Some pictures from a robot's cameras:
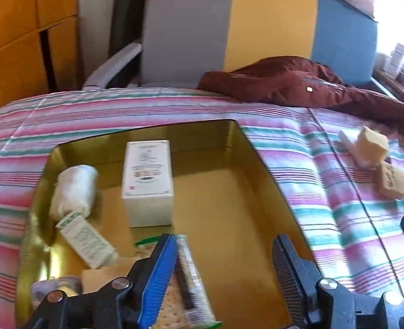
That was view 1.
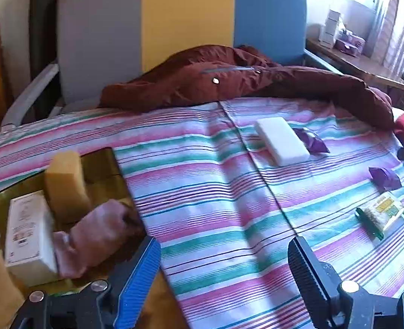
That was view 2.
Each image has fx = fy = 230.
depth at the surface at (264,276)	22.3 centimeters
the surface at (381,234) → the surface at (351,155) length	18.8 centimeters
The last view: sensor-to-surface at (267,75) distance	47.5 centimeters
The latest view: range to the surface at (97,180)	29.7 centimeters
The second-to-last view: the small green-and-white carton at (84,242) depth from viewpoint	19.4 centimeters
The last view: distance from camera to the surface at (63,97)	86.9 centimeters
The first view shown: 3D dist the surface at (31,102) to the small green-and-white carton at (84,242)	52.9 centimeters
